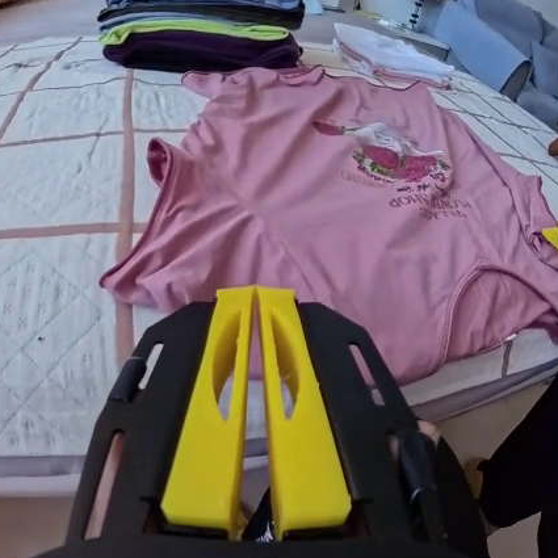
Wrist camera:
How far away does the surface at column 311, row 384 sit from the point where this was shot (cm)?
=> 8.7 cm
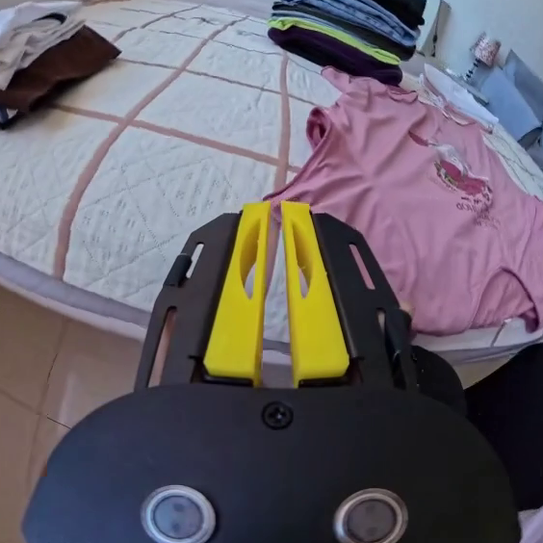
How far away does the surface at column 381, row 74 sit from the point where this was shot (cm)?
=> 52.2 cm
